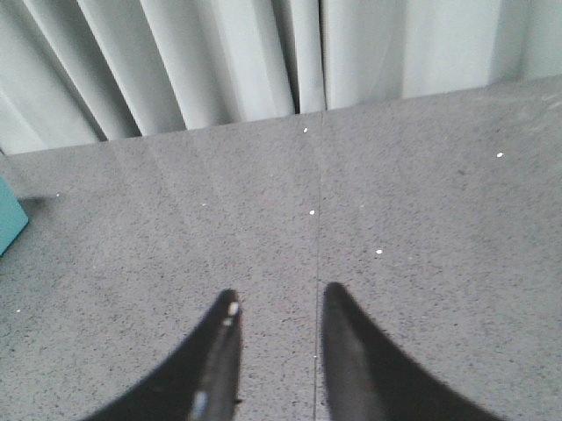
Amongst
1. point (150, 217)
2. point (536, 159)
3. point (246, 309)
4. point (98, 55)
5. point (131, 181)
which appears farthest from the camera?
point (98, 55)

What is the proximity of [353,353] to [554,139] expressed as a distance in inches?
21.91

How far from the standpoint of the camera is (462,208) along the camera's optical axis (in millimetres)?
472

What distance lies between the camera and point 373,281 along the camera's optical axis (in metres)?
0.423

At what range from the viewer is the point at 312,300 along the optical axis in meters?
0.423

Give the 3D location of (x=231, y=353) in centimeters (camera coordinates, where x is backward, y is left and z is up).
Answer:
(-8.9, 1.0, -3.1)

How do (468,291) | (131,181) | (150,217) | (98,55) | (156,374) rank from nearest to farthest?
(156,374), (468,291), (150,217), (131,181), (98,55)

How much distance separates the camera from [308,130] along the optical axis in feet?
2.157

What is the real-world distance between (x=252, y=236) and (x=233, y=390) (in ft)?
1.364

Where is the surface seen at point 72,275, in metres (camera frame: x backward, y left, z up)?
(-0.523, 0.247, -0.091)

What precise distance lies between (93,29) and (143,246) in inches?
13.45

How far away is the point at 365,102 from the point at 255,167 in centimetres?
21.3

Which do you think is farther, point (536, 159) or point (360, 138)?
point (360, 138)

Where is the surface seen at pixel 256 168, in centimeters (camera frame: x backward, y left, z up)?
(-61.0, 3.0, 4.5)

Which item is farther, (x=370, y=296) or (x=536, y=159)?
(x=536, y=159)

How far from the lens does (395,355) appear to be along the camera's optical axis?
0.258ft

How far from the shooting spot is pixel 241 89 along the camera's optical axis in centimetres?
69.4

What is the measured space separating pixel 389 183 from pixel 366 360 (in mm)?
469

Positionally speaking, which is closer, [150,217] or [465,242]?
[465,242]

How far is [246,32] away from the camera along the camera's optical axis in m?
0.618

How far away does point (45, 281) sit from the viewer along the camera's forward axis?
1.722 ft

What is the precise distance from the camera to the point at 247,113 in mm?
726

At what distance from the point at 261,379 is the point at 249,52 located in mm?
458
